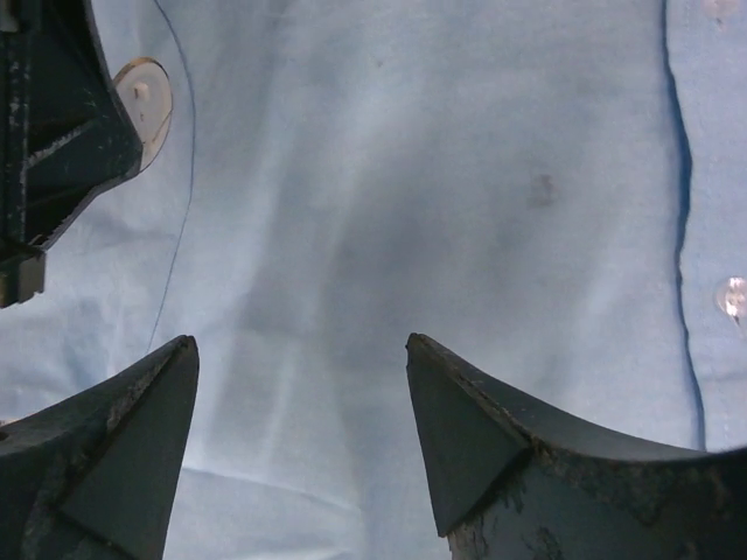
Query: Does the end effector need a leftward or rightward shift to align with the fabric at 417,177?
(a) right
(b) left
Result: a
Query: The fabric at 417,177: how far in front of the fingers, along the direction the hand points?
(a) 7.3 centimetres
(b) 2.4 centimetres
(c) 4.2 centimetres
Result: a
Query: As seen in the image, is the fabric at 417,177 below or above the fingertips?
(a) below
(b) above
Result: b
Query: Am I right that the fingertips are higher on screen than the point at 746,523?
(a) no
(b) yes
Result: b
